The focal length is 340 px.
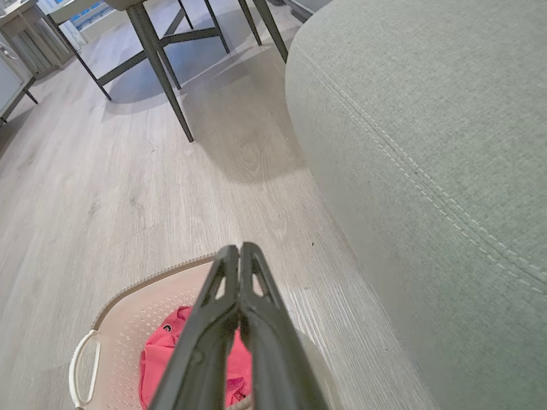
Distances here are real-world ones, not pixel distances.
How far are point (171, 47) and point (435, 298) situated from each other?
6.727 feet

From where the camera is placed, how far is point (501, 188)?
0.215 m

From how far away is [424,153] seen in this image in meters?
0.256

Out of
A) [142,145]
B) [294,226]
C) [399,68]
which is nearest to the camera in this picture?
[399,68]

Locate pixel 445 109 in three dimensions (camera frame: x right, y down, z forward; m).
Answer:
(0.124, -0.070, 0.256)

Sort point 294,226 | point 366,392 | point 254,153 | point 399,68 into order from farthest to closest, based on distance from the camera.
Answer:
point 254,153 > point 294,226 > point 366,392 > point 399,68

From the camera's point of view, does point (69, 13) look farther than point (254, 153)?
Yes

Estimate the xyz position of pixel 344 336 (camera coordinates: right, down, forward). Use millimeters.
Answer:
(104, 195, 514)

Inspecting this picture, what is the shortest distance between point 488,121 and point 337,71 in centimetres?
17.3

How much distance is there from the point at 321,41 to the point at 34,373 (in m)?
0.846

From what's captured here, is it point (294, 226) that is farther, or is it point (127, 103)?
point (127, 103)

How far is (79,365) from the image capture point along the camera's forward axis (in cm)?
43.9

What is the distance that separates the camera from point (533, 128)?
0.216m

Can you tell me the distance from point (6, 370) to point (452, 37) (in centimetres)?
101.5

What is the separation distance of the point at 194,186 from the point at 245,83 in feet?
1.645

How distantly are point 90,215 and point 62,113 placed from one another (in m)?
1.287

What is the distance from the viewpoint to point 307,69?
16.60 inches

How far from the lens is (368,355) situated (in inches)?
19.21

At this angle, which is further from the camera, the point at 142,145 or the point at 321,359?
the point at 142,145

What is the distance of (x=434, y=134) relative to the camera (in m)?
0.255

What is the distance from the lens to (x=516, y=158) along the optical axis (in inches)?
8.46

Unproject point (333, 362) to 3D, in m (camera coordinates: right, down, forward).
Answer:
(0.085, 0.226, 0.496)

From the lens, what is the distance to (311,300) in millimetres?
569
